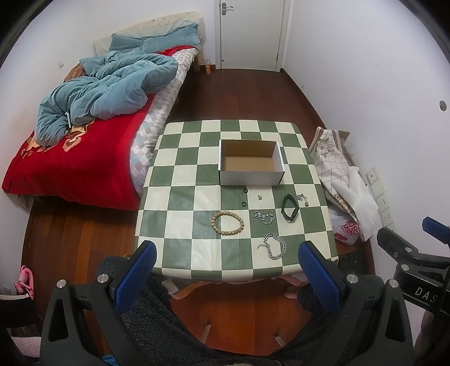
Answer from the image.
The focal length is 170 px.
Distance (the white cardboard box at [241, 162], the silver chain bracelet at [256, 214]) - 18 cm
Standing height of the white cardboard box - 7 cm
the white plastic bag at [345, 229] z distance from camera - 72 cm
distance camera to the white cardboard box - 55 cm
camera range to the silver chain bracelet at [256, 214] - 46 cm
